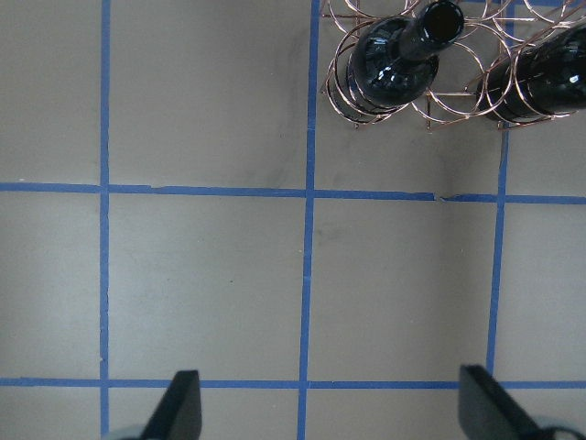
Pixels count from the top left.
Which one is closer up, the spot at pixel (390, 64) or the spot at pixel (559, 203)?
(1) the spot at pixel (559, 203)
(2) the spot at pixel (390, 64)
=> (2)
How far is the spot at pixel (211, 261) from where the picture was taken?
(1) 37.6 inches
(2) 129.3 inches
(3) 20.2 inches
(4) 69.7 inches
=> (3)
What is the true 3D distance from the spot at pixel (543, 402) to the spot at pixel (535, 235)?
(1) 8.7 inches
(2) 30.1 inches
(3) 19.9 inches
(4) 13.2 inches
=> (1)
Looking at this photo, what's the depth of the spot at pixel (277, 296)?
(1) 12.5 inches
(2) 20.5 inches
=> (2)
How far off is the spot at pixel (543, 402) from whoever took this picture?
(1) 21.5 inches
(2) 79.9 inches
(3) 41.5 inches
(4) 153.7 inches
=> (1)
